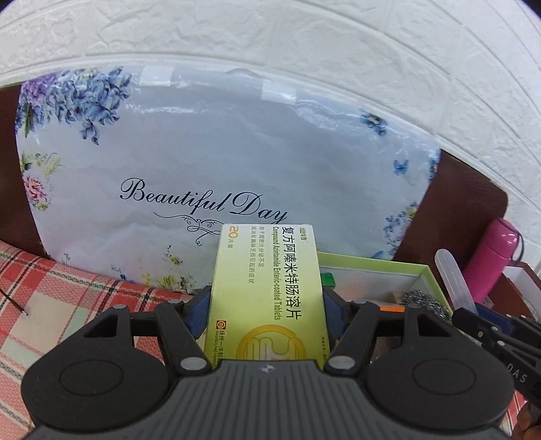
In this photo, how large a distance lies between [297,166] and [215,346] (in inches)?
6.66

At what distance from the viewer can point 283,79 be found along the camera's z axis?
19.7 cm

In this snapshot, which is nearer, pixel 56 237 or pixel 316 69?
pixel 316 69

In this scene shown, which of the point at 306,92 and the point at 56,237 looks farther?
the point at 56,237

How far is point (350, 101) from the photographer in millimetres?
208

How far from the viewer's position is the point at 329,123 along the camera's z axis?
0.204 metres

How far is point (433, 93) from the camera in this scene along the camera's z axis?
0.203 meters

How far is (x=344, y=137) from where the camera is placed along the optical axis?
8.33 inches

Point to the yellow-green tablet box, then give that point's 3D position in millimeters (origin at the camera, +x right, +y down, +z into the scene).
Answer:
(267, 294), at (0, 38, 141)

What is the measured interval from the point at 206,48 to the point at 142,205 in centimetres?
16.8

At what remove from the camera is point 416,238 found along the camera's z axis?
0.285m

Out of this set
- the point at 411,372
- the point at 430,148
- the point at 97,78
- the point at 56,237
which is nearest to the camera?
the point at 411,372

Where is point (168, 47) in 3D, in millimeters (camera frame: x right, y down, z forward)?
(-90, -166, 173)

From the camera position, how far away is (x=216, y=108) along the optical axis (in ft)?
0.629

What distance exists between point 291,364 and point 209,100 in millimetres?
199

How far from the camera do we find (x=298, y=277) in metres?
0.149

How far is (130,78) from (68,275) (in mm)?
266

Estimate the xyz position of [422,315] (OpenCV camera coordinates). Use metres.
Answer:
(0.060, 0.033, 0.080)
